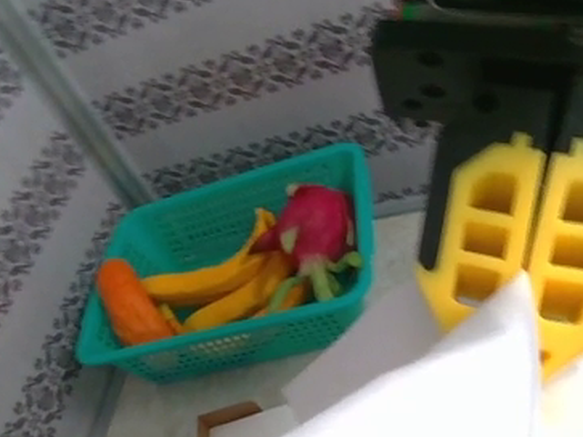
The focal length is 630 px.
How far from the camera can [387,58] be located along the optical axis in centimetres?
17.1

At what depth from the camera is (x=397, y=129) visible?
830 millimetres

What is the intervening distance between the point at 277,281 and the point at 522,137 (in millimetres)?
598

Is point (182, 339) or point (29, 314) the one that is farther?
point (29, 314)

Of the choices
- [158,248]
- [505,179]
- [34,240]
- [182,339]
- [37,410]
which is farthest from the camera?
[158,248]

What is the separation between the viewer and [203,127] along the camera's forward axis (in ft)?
2.85

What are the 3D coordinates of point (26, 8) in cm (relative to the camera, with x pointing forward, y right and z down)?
(78.3, -32.3, -25.4)

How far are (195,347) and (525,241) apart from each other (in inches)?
22.23

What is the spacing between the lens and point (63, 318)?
30.80 inches

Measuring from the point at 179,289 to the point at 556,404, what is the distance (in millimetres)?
645

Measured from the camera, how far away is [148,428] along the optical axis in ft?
2.37

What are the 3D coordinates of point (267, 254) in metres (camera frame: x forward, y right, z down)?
(0.761, -0.029, 0.044)

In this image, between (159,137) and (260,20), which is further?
(159,137)

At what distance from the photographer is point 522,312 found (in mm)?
129

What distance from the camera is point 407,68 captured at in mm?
172

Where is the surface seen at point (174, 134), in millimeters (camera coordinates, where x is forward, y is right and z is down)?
(884, -162, -115)

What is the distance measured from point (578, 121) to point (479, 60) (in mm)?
28

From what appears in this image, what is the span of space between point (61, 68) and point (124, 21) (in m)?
0.12

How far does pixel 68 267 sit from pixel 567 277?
75.1 centimetres

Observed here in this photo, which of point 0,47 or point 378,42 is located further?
point 0,47

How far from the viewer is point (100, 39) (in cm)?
80.0

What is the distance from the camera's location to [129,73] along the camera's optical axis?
0.83 metres

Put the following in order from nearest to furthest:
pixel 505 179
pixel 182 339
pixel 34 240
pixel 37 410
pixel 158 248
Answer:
pixel 505 179, pixel 182 339, pixel 37 410, pixel 34 240, pixel 158 248
